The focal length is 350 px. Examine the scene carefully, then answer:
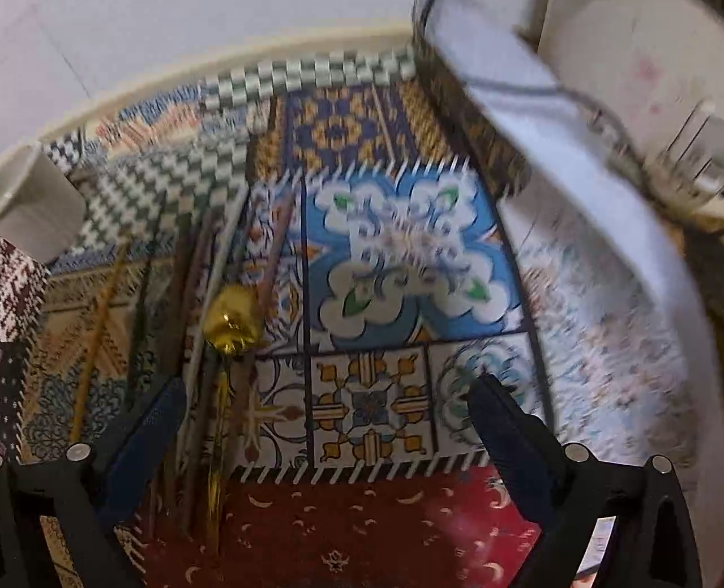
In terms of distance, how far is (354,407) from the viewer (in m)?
0.184

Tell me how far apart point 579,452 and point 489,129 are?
9.03 inches

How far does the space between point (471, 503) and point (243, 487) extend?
12.6 centimetres

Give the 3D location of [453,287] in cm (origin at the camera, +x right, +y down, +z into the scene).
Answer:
(5.6, -0.4, 21.0)

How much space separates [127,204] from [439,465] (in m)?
0.315

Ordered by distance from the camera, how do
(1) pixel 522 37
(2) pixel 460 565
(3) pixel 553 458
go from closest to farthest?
(3) pixel 553 458 < (2) pixel 460 565 < (1) pixel 522 37

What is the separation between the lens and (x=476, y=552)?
0.146 m

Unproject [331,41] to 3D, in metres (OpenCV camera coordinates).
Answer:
(-0.025, -0.259, 0.290)

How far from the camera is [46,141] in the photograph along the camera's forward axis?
282 millimetres

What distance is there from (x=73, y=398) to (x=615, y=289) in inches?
14.45

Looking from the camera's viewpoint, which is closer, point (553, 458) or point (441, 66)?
point (553, 458)

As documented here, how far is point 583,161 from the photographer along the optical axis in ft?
0.751

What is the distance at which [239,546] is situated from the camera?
0.496 feet

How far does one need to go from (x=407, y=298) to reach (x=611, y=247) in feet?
0.408

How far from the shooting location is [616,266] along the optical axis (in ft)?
0.510

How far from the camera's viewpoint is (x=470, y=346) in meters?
0.195

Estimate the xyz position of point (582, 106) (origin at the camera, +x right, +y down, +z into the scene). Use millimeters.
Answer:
(177, -142, 204)

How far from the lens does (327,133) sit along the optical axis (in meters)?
0.272

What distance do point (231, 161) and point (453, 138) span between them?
0.615ft

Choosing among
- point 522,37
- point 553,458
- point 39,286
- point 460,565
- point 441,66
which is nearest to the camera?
point 553,458

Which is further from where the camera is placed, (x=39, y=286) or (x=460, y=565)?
(x=39, y=286)

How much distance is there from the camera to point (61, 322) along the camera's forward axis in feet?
0.686
